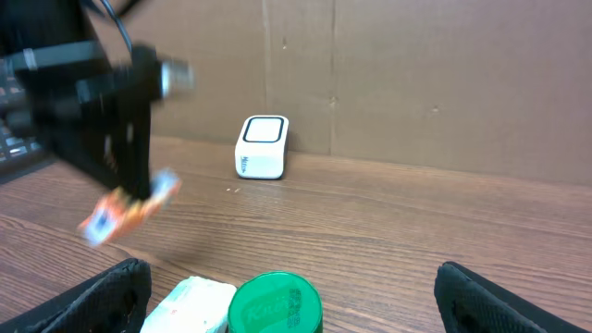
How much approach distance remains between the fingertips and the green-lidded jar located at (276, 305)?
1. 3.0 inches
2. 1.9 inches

1.

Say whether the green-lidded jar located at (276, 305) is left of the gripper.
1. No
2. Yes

2.

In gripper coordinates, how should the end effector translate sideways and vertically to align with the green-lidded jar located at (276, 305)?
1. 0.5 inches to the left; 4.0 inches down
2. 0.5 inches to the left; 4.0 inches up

1.

